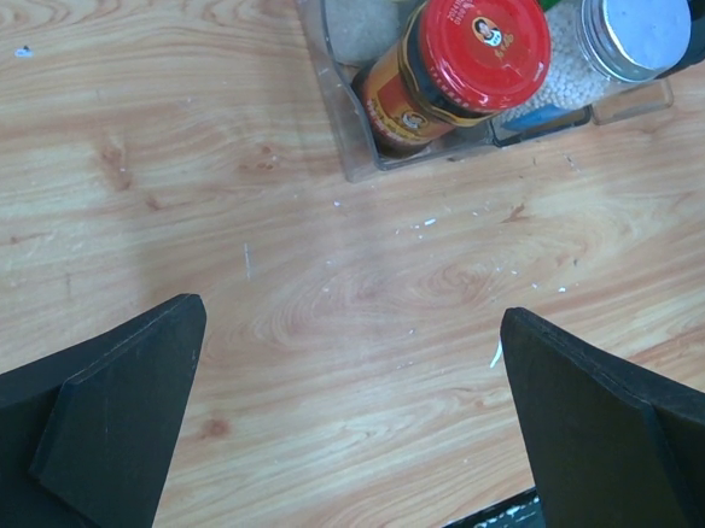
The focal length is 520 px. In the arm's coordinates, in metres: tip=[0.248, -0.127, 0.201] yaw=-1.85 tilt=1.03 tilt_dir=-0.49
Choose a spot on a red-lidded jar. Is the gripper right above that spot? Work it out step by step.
Red-lidded jar: at (465, 48)
Spot straight below the gripper: (254, 306)
Offset right in the picture ≈ 0.068 m
Offset up in the picture ≈ 0.114 m
Picture right, in the arm's axes = (cos(yaw), sin(yaw)) = (cos(-1.85), sin(-1.85)) = (-0.276, -0.961)
Picture up, in the arm's axes = (-sin(yaw), cos(yaw)) = (0.961, -0.276)
Move = offset right · picture right + offset up · picture up = 0.068 · (-0.276, -0.961) + 0.114 · (0.961, -0.276) = (0.091, -0.097) m
Target = tip + move = (0.248, -0.127) + (0.091, -0.097) = (0.339, -0.224) m
Length of the move = √(0.091² + (-0.097)²) = 0.133 m
Lined up (within 0.02 m)? 0.133 ≥ 0.02, so no
